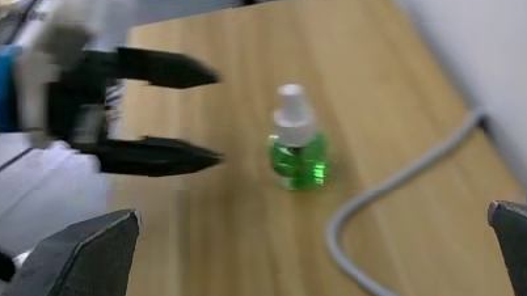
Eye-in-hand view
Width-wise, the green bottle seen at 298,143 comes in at 4.0 centimeters.
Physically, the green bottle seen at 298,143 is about 7.3 centimeters in length.
